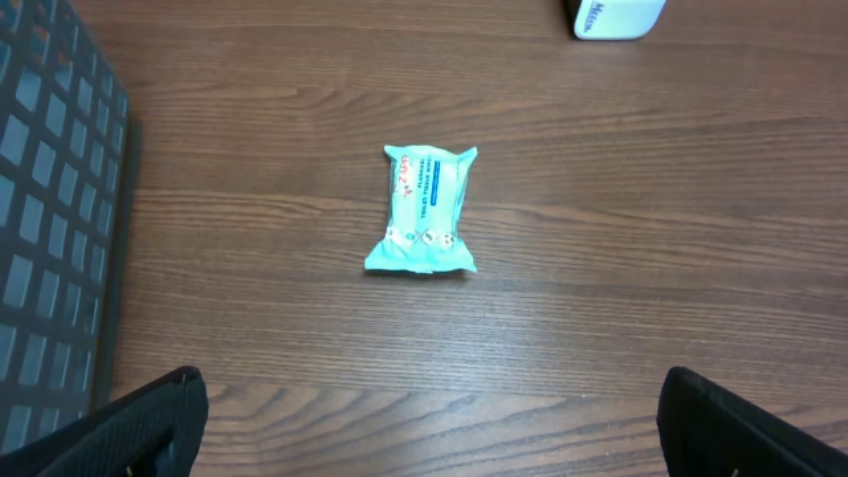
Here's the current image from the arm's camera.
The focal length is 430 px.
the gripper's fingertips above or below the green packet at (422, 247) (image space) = below
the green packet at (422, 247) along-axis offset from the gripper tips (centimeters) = 23.2
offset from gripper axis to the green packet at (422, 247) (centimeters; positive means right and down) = (-0.2, 8.3)
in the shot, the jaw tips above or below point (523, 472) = above
